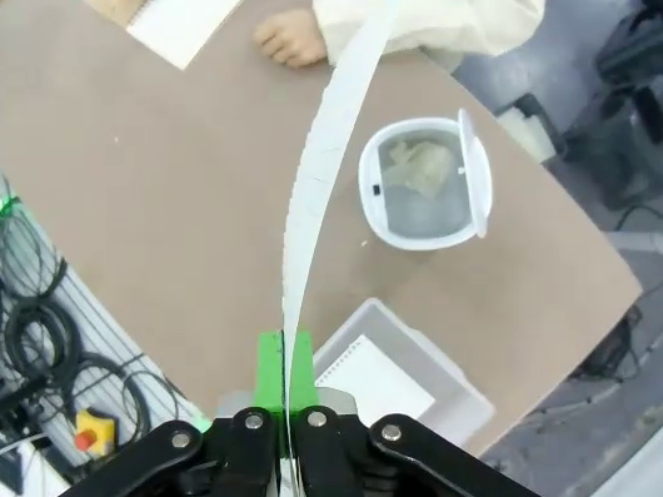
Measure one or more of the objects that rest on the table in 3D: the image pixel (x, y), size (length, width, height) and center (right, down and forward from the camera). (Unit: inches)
1. white trash bin: [425, 183]; [5.2, 4.6, 9.0]; [3.6, -2.6, 18.5] in

